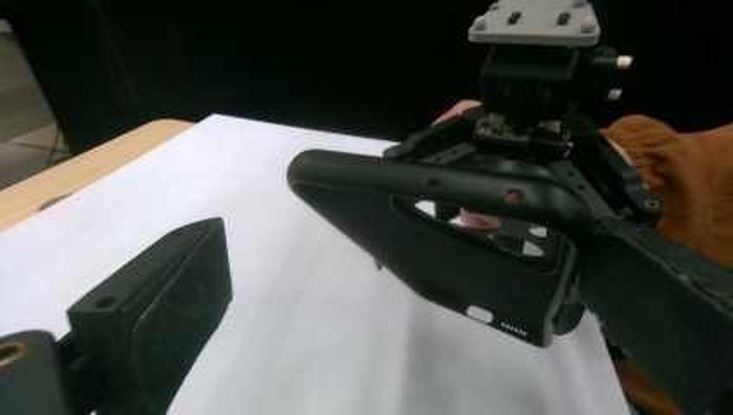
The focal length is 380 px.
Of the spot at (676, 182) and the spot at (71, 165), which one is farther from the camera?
The spot at (71, 165)
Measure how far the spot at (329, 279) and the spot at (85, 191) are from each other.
11.0 in
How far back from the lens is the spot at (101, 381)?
2.4 in
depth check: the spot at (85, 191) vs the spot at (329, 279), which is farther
The spot at (85, 191)
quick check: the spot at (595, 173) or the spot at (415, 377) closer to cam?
The spot at (595, 173)
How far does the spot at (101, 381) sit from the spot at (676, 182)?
12.8 in
